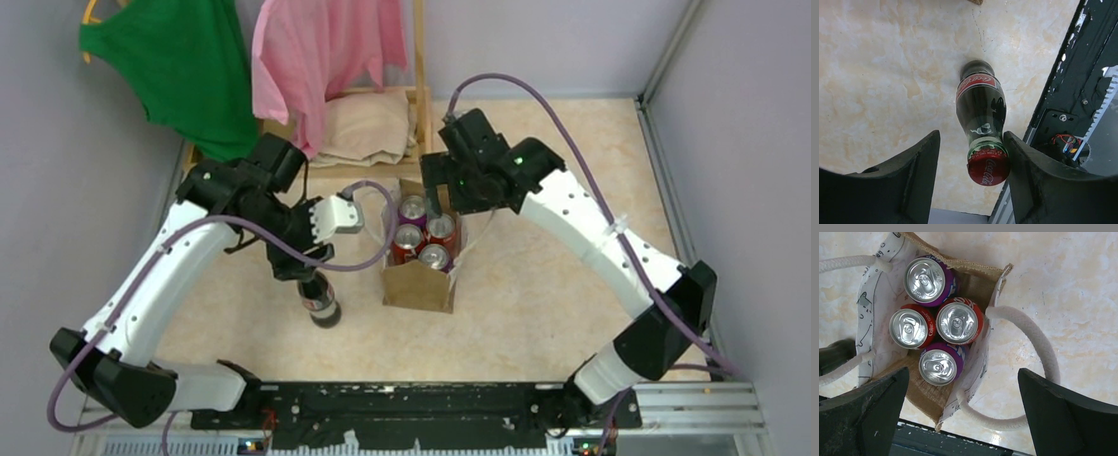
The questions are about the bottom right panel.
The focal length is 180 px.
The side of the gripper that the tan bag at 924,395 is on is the left.
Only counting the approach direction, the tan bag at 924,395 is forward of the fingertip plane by 29 mm.
